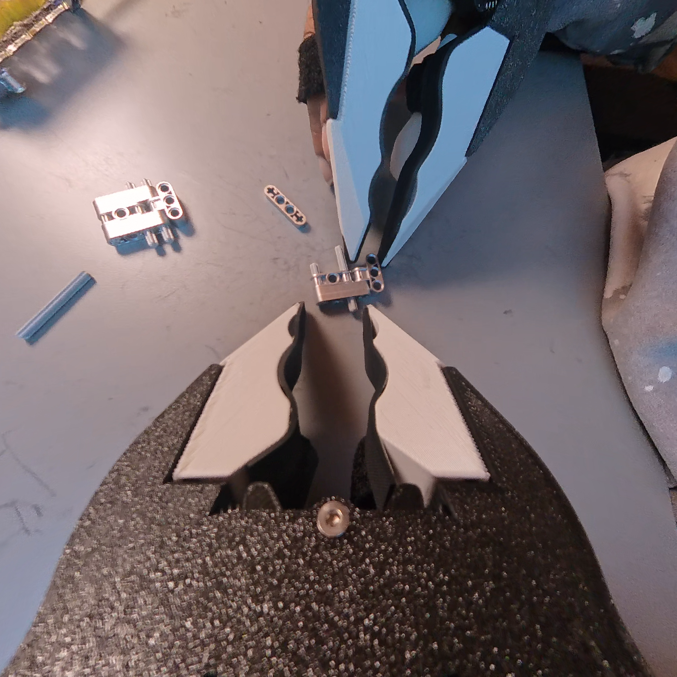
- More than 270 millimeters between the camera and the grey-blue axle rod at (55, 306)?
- No.
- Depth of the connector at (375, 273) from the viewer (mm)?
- 162 millimeters.
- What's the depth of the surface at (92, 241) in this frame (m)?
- 0.148 meters.
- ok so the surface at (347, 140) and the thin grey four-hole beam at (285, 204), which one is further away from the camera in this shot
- The thin grey four-hole beam at (285, 204).
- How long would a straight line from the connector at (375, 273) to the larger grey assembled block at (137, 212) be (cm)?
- 13.0 centimeters.
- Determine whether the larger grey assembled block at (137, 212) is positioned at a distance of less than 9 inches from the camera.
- Yes.
